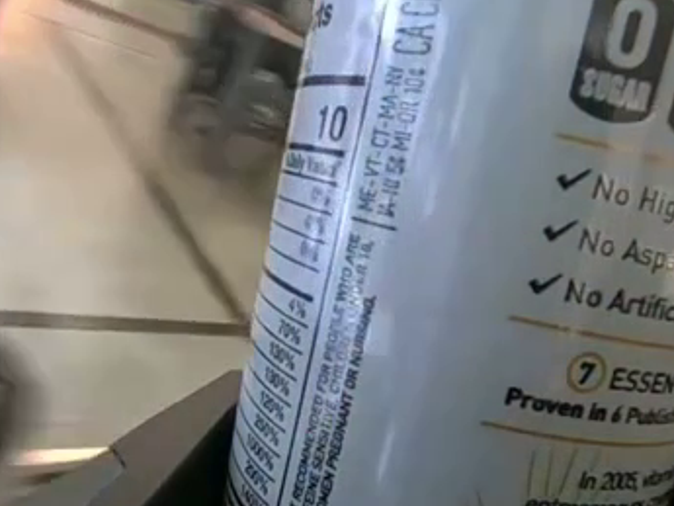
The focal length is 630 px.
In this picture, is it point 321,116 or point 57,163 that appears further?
point 57,163

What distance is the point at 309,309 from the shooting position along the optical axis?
2.64 inches

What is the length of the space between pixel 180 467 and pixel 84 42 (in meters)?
4.216

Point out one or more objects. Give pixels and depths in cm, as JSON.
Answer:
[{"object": "white soda can", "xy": [518, 268], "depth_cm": 5.8}]

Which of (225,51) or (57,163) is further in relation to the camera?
(225,51)

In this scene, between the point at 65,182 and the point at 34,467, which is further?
the point at 65,182

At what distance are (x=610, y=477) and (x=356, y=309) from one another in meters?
0.031

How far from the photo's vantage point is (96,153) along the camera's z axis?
9.600 ft

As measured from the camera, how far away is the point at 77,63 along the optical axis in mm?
3607

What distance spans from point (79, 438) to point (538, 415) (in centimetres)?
158.7

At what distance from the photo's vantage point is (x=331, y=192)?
0.217 feet

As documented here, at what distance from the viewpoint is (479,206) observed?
59mm

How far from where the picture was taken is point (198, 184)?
3.136m

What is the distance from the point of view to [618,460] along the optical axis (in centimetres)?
6.2

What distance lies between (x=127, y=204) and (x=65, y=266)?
63.4 centimetres

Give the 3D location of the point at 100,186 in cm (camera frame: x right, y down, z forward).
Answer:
(-96.3, -26.7, 265.3)

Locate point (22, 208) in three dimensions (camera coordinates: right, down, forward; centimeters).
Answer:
(-108.6, -15.2, 224.9)

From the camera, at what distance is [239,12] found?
3452mm
